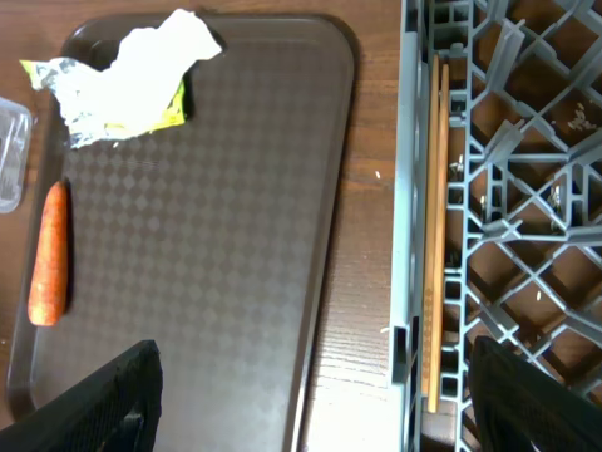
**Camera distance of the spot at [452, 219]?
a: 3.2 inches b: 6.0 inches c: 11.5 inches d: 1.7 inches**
c

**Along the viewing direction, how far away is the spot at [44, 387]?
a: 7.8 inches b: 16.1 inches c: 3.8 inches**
b

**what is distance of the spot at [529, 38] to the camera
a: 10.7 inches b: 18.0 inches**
a

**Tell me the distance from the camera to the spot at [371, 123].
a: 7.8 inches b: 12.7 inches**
b

